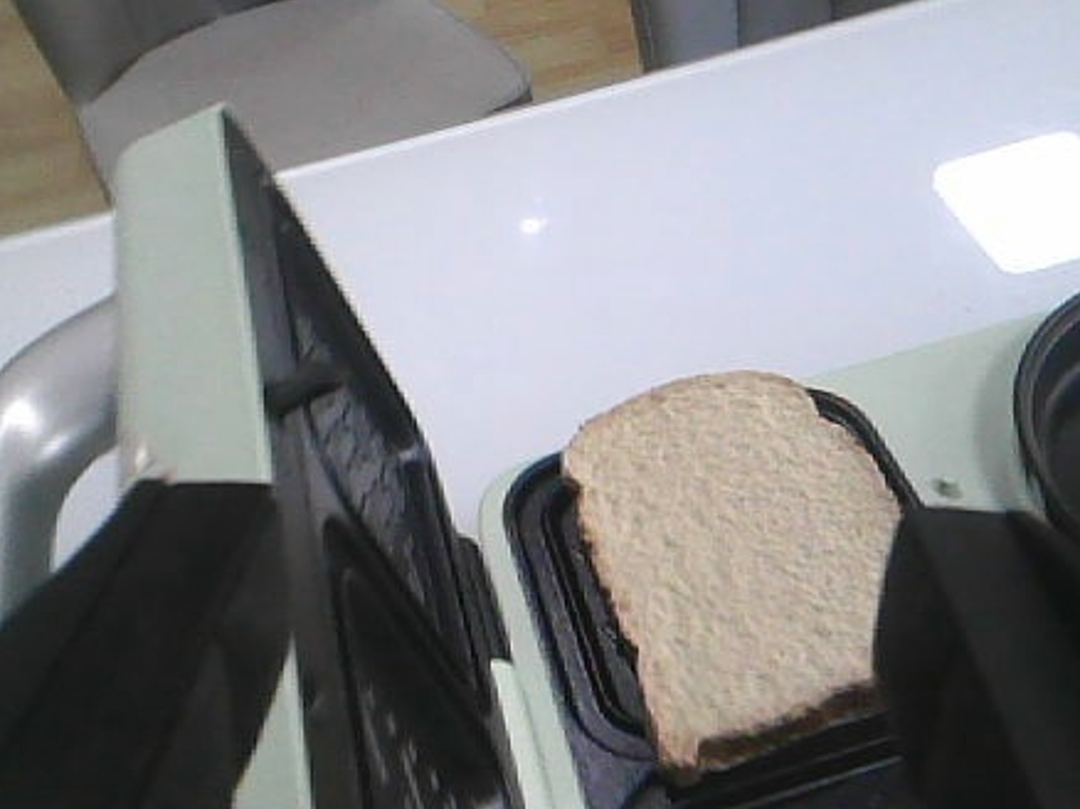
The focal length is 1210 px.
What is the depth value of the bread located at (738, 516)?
0.392 m
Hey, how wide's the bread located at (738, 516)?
0.097 m
